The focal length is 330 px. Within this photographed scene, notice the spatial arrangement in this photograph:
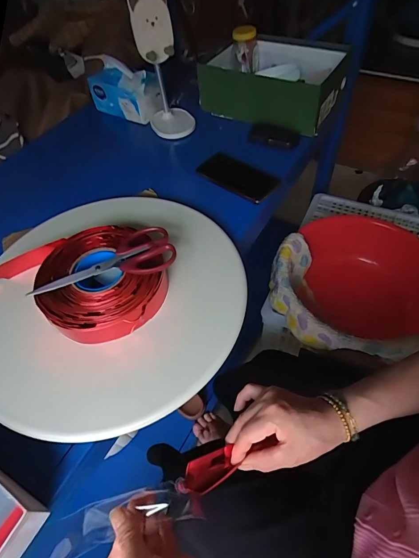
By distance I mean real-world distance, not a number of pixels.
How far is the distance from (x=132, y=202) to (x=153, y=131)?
0.317 m

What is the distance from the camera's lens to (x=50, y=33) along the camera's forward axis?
1.257 m

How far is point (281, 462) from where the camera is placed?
1.065 ft

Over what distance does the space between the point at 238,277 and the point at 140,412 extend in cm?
22.9

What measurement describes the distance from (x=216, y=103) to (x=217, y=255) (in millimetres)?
481

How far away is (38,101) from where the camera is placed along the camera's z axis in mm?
1112

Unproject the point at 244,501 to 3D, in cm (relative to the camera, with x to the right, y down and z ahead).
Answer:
(4.5, 28.6, 42.0)

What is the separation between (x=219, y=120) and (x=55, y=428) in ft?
2.376

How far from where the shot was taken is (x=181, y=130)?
81.5 centimetres

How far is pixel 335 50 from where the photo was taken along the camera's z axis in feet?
2.425

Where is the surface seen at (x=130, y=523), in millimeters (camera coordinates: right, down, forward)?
(-69, 215, 290)

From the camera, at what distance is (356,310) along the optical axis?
2.371 ft

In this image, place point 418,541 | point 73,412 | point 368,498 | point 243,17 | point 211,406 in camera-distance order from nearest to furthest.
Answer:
1. point 418,541
2. point 368,498
3. point 73,412
4. point 211,406
5. point 243,17

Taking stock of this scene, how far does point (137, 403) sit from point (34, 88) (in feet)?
3.787

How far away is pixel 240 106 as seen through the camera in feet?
2.590

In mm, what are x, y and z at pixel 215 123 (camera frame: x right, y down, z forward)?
(16, -371, 795)

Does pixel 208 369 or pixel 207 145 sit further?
pixel 207 145

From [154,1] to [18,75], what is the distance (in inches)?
28.25

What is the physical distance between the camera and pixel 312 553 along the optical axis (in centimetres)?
38.0

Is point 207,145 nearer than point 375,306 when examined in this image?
No

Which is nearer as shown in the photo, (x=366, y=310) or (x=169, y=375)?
(x=169, y=375)

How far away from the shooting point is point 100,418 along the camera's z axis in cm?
39.9

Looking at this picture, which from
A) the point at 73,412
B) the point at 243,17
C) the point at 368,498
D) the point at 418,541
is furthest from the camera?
the point at 243,17
